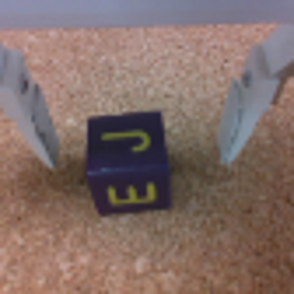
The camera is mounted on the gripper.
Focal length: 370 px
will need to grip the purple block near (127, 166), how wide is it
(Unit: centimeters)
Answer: 3.2 cm
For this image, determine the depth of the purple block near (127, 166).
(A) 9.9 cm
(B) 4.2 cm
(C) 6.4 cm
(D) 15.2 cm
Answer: D
